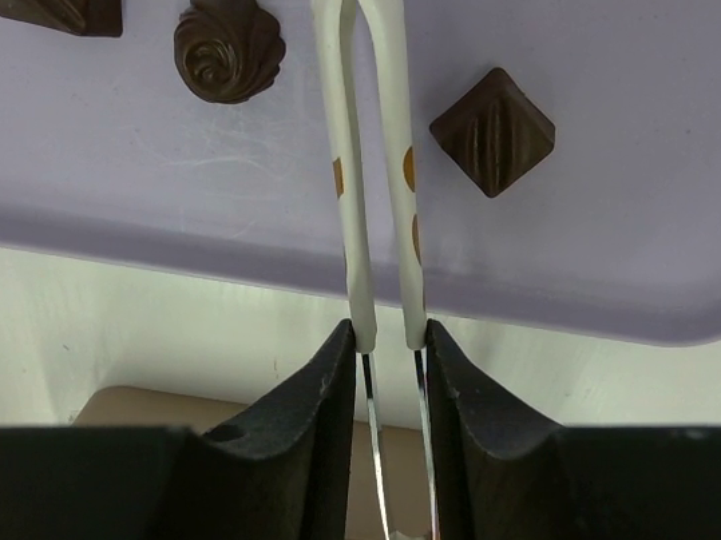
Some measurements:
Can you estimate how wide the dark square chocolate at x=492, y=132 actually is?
1.0in
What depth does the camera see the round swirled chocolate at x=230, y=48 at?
5.1in
